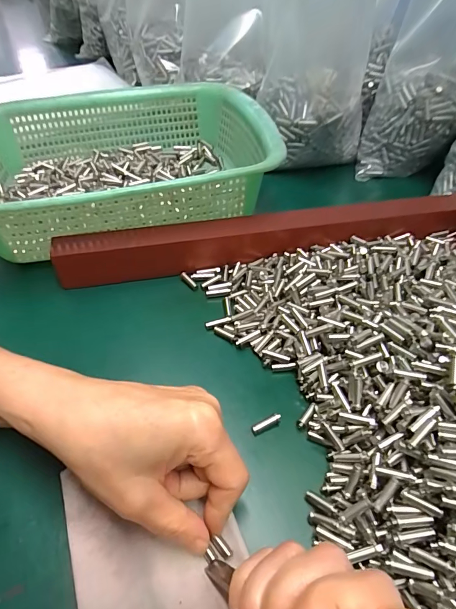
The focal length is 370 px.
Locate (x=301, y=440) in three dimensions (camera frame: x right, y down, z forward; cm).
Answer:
(4.9, 9.2, 24.1)

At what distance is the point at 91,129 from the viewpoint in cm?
46.2

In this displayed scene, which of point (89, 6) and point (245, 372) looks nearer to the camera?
point (245, 372)

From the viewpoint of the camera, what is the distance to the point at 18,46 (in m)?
1.27

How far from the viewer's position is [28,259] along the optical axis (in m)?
0.34

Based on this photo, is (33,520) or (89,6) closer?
(33,520)

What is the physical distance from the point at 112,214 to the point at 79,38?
2.212 ft

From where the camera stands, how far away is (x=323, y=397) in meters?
0.24

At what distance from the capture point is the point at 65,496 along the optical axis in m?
0.21

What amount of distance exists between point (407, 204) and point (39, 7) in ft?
4.24

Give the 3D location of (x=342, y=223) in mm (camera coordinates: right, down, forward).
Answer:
(105, -73, 346)

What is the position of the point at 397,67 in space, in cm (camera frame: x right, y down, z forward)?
(18.8, -25.9, 42.9)

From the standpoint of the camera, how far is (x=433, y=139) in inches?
16.84

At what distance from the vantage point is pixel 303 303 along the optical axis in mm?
304

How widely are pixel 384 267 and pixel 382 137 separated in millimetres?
221

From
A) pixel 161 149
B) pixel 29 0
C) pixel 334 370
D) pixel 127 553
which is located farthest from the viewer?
pixel 29 0

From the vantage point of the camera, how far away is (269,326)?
0.956 feet

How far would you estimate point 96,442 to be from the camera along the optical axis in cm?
16.7

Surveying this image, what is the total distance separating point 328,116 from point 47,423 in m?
0.41

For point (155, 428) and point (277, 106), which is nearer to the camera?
point (155, 428)

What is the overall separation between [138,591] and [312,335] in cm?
18.8

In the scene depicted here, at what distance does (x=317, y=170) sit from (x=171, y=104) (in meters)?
0.20

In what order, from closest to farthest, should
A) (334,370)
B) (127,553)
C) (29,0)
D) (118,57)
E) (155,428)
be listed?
1. (155,428)
2. (127,553)
3. (334,370)
4. (118,57)
5. (29,0)
